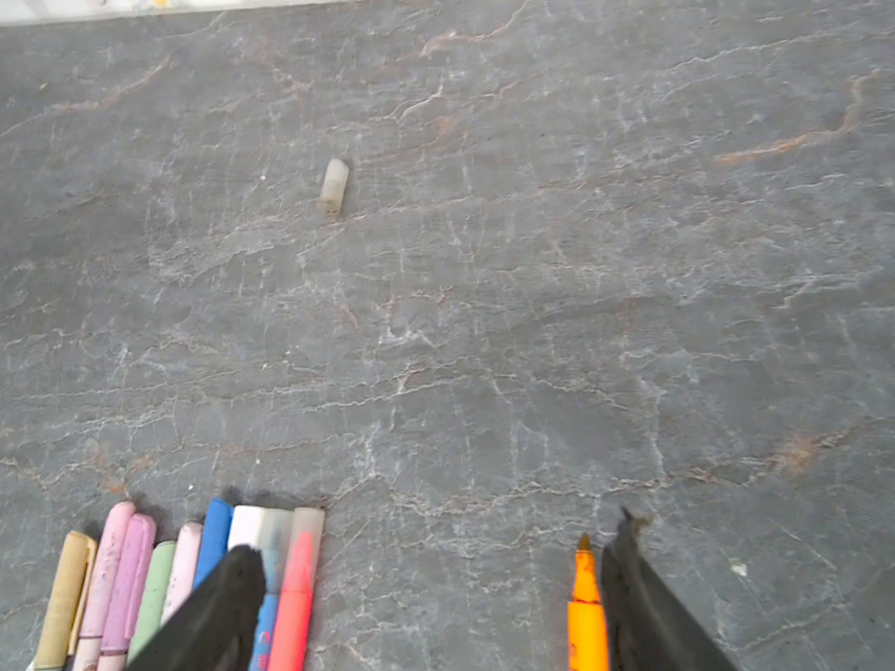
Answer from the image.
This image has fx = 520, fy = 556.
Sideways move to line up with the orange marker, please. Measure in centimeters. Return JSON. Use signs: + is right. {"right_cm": 6.8}
